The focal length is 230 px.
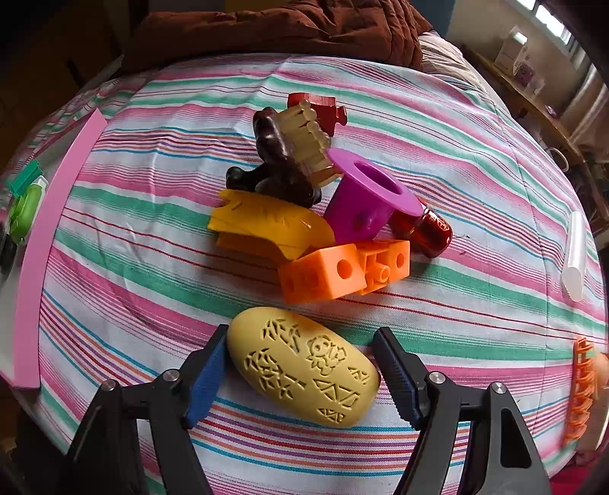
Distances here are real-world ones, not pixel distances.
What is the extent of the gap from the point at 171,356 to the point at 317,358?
80 mm

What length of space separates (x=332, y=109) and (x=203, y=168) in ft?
0.341

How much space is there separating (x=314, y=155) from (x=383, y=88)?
19.6 centimetres

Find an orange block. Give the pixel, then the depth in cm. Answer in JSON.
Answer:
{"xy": [324, 272], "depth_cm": 8.6}

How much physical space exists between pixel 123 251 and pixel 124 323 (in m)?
0.049

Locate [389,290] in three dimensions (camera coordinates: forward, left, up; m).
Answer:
(0.127, -0.050, -0.014)

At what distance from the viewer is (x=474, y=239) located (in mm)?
143

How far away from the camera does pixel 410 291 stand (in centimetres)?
12.7

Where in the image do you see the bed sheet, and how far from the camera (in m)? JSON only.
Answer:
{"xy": [152, 213], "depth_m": 0.134}

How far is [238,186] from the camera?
127 millimetres

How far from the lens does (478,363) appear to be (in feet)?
0.368

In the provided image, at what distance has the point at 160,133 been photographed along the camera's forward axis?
160 millimetres

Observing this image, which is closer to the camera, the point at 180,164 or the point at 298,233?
the point at 298,233

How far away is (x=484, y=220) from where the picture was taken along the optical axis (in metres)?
0.150

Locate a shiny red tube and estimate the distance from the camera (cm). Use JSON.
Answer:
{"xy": [430, 229], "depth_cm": 11.9}

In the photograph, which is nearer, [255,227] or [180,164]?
[255,227]

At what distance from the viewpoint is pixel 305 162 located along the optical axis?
10.3 cm

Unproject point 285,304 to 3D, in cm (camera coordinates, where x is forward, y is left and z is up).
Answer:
(12.1, 0.9, -2.0)

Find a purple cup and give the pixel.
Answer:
[365,198]

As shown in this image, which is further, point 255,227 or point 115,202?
point 115,202

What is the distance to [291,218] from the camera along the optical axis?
111 mm
